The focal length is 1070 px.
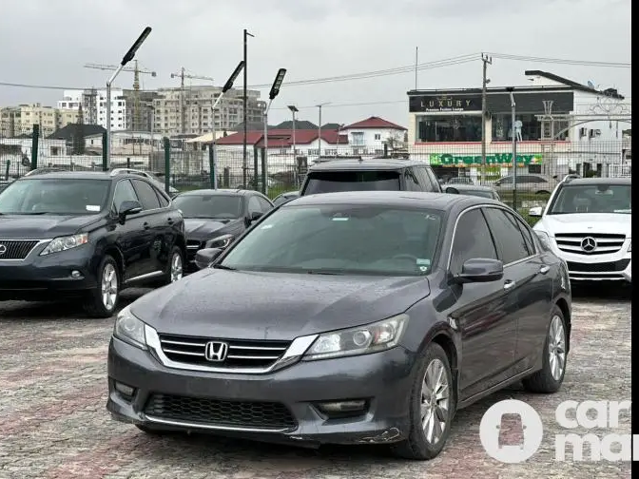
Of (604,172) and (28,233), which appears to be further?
(604,172)

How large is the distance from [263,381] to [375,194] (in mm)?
2546

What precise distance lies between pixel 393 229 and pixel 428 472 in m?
1.86

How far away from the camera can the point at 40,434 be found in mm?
6699

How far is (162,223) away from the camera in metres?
14.6

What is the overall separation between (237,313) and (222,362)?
1.12 ft

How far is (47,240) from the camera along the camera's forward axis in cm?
1218

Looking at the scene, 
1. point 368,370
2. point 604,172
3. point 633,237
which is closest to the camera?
point 368,370

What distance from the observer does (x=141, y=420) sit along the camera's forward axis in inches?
233

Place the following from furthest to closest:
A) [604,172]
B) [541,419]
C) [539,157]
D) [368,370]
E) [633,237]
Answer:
1. [539,157]
2. [604,172]
3. [633,237]
4. [541,419]
5. [368,370]

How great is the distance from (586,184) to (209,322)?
38.3 ft

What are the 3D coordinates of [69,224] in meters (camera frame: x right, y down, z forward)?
(-2.91, -0.17, 12.50)

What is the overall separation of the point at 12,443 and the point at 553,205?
37.6ft

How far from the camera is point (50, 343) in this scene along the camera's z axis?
10.6 m

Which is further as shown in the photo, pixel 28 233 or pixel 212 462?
pixel 28 233

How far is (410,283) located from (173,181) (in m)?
21.8

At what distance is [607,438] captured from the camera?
6.65m

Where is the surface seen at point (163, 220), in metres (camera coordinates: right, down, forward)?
(-2.14, -0.27, 14.66)

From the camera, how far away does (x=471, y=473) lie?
230 inches

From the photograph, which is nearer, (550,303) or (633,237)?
(550,303)

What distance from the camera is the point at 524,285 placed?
25.0 feet

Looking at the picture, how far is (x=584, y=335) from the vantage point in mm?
11386

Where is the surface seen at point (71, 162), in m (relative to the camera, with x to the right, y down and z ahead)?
(-5.49, -1.70, 23.78)
